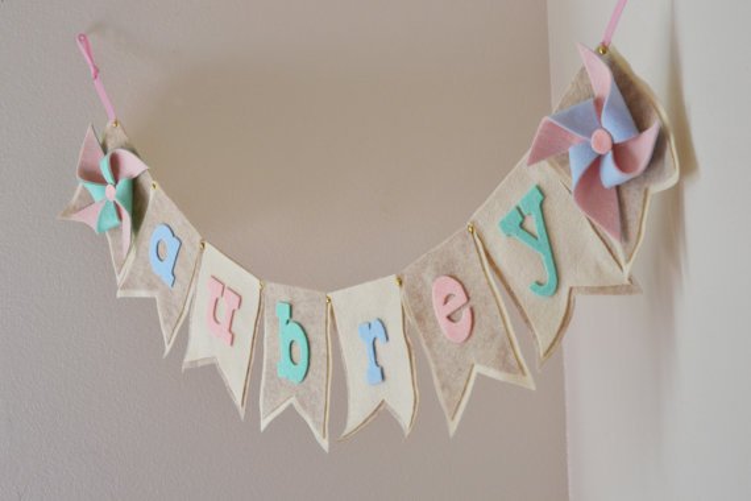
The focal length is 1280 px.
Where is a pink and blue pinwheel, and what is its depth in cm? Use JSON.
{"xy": [597, 145], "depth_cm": 86.2}
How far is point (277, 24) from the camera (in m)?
1.188
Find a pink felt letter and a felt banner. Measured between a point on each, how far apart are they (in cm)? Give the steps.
Pink felt letter: at (228, 310), depth ≈ 104.8 cm
Felt banner: at (435, 292), depth ≈ 95.4 cm
Offset in the image plane ≈ 16.5 cm
Depth offset = 104.8 - 95.4 = 9.4 cm
Straight-line distance = √(offset in the image plane² + depth offset²) = √(16.5² + 9.4²) = 19.0 cm
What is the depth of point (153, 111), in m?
1.198
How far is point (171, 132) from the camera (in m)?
1.200
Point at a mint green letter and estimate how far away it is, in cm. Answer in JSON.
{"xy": [530, 239], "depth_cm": 91.1}
